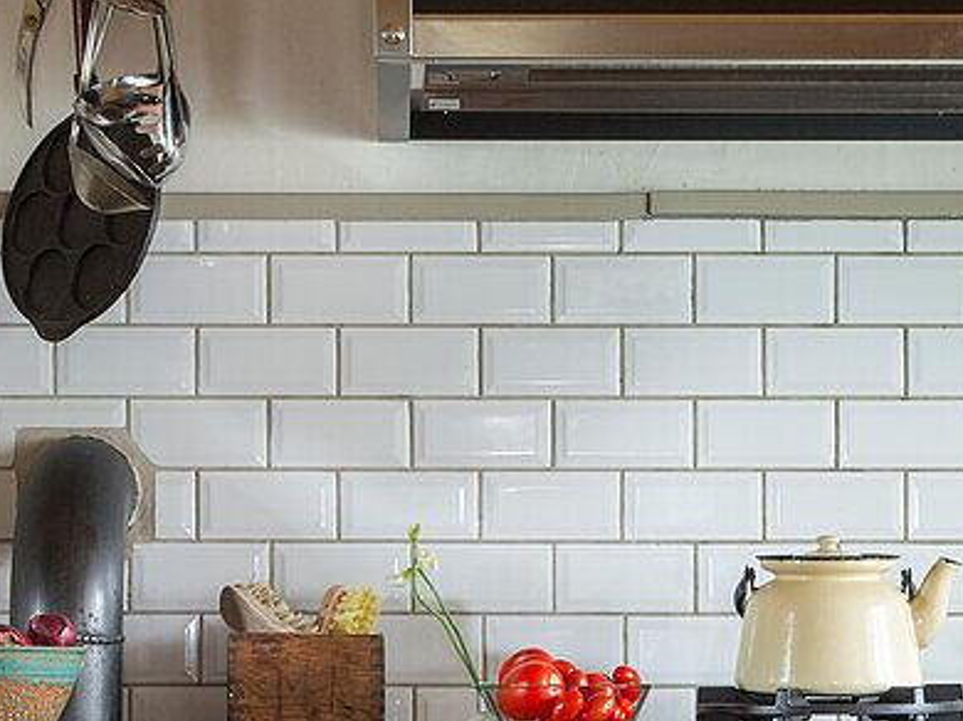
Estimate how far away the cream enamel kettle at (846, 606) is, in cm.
234.6
